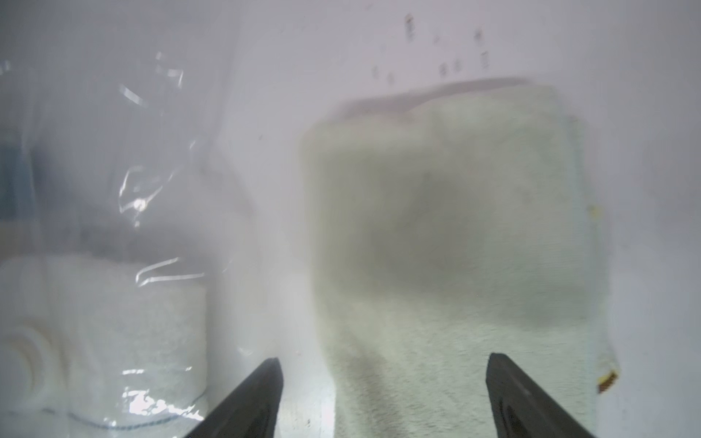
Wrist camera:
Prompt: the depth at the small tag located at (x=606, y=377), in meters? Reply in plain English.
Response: Roughly 0.156 meters.

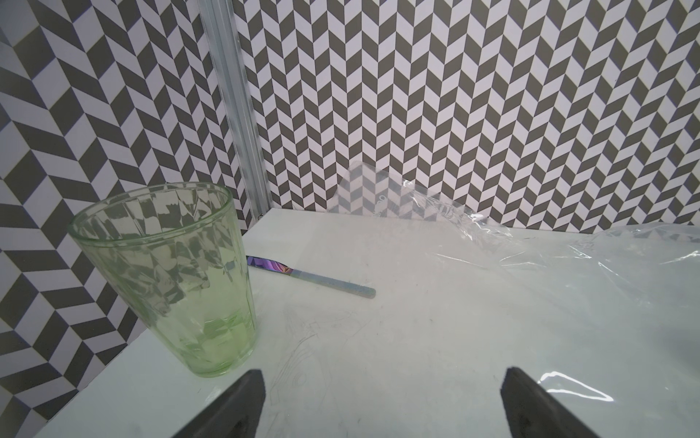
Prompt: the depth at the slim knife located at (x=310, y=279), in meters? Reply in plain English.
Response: Roughly 0.307 meters.

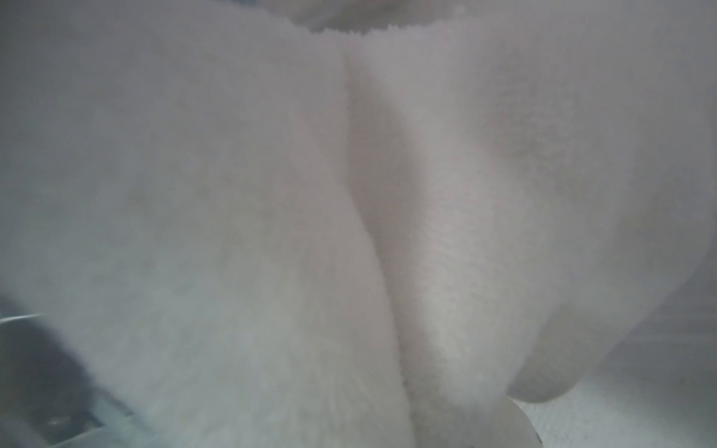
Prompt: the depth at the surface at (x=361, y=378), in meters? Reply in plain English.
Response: Roughly 0.075 meters.

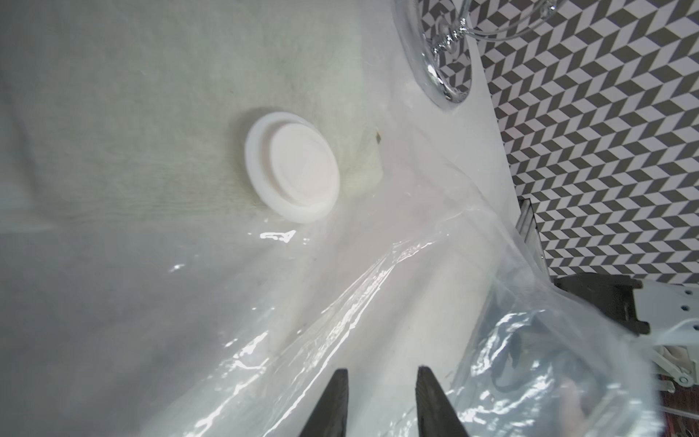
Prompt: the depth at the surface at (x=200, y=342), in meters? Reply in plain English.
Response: Roughly 0.118 meters.

